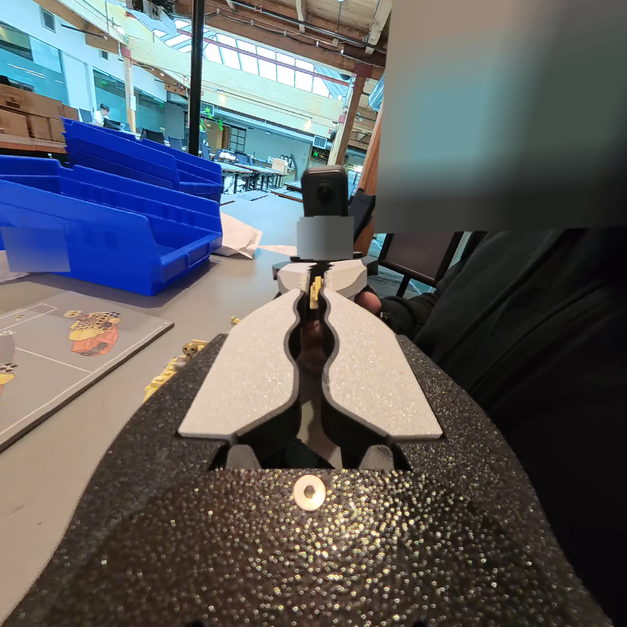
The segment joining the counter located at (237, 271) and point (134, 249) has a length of 19.3 cm.
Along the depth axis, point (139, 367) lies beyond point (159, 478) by 17.9 cm.
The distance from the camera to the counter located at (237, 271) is 48.1 cm.
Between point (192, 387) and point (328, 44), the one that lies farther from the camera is point (328, 44).
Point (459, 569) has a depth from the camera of 4.1 cm.
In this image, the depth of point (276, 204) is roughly 197.2 cm.
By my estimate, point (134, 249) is 29.9 cm from the camera.
